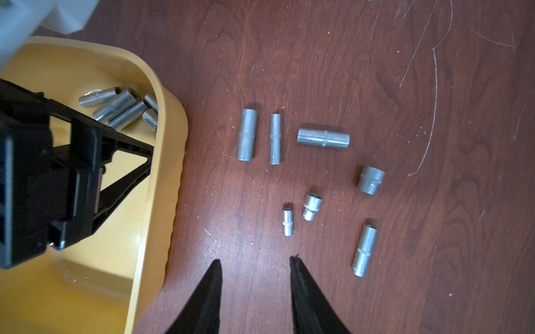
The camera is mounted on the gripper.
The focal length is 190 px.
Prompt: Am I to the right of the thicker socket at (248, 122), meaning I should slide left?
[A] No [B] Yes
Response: [B]

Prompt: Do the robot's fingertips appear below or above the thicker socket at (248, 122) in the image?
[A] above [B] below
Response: [B]

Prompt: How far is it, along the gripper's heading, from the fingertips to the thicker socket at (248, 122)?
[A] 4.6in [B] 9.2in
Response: [A]

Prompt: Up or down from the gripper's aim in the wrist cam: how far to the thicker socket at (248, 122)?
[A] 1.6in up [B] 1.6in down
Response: [A]

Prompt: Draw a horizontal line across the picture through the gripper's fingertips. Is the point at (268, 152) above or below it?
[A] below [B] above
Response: [B]

